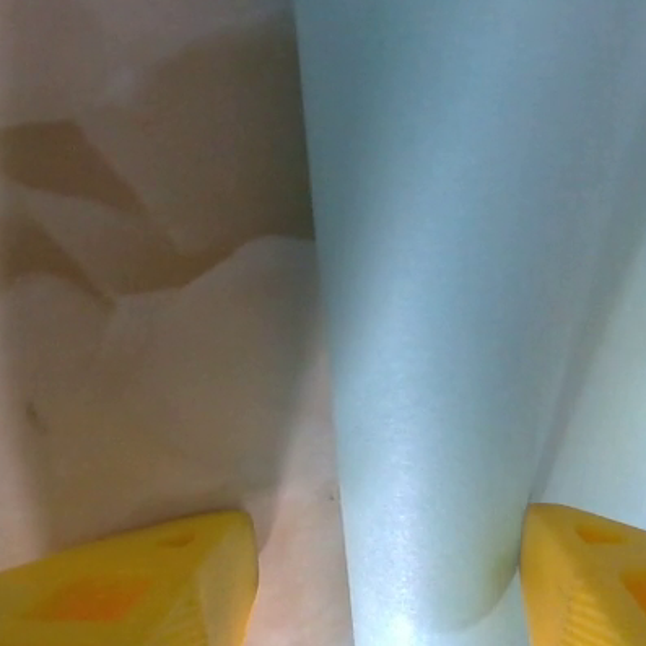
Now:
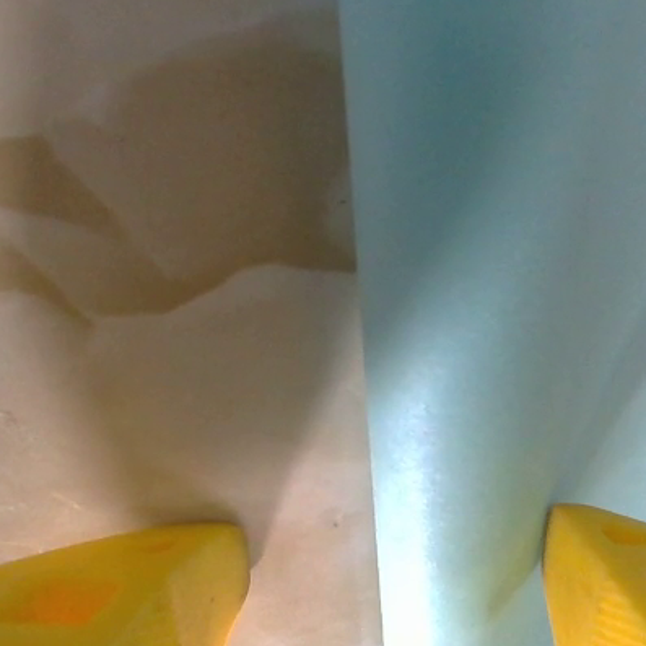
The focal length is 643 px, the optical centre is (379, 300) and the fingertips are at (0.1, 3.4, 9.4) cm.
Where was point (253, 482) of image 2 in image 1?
[256, 464]
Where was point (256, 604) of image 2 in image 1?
[265, 594]
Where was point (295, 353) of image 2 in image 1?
[290, 326]
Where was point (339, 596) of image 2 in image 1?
[338, 577]
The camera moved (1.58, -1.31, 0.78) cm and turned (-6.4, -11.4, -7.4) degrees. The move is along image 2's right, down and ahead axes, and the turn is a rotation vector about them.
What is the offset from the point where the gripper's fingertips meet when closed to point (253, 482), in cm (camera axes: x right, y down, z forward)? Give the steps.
Match in image 1: (256, 464)
Lens distortion: small
Corrected for the turn = (256, 464) rotated by (6.4, 11.4, 7.4) degrees = (372, 378)
Shift in x = 372 - 253 = 119 px
Pixels from centre = 372 - 379 = -7 px
Depth = (focal length * move right - pixels from centre * move ahead) / shift = (643 * 1.58 - (-7) * 0.78) / 119 = (1015.94 - (-5.46)) / 119 = 1021.4 / 119 = 8.6 cm
Right of the camera = (x - centre x) * depth / focal length = (253 - 379) * 8.6 / 643 = -1.7 cm
Down from the camera = (y - centre y) * depth / focal length = (482 - 300) * 8.6 / 643 = 2.4 cm
Offset = (right, down, depth) - fingertips = (-1.7, 2.4, 8.6) - (0.1, 3.4, 9.4) = (-1.8, -1.0, -0.8) cm
If I closed now, would that point be between the fingertips? maybe
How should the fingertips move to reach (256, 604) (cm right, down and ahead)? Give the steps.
Match in image 1: (265, 594)
Lens distortion: small
Corrected for the turn = (265, 594) rotated by (6.4, 11.4, 7.4) degrees = (366, 498)
Shift in x = 366 - 256 = 110 px
Pixels from centre = 366 - 379 = -13 px
Depth = (focal length * move right - pixels from centre * move ahead) / shift = (643 * 1.58 - (-13) * 0.78) / 110 = (1015.94 - (-10.14)) / 110 = 1026.08 / 110 = 9.3 cm
Right of the camera = (x - centre x) * depth / focal length = (256 - 379) * 9.3 / 643 = -1.8 cm
Down from the camera = (y - centre y) * depth / focal length = (604 - 300) * 9.3 / 643 = 4.4 cm
Offset = (right, down, depth) - fingertips = (-1.8, 4.4, 9.3) - (0.1, 3.4, 9.4) = (-1.9, 1.0, -0.1) cm
If I closed now, would that point be between the fingertips? yes
